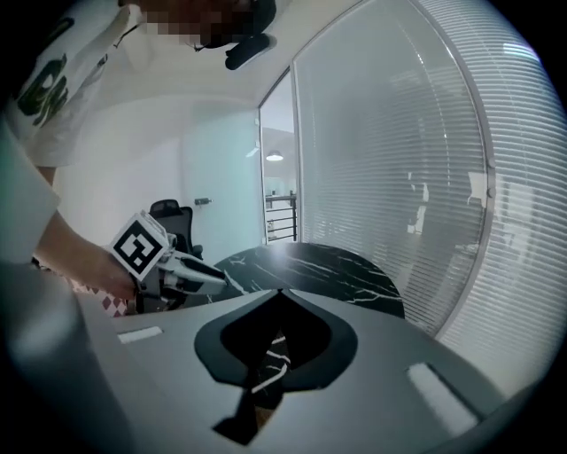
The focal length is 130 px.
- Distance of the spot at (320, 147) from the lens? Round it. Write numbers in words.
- Eighty-three centimetres.
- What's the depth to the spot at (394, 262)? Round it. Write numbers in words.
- Fifty-one centimetres.
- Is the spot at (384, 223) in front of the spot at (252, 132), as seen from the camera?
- Yes.
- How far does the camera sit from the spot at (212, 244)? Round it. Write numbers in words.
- One hundred sixty-three centimetres.
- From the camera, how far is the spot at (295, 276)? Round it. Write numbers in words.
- Fifty-three centimetres.
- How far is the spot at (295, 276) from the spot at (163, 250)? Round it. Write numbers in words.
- Forty-seven centimetres.
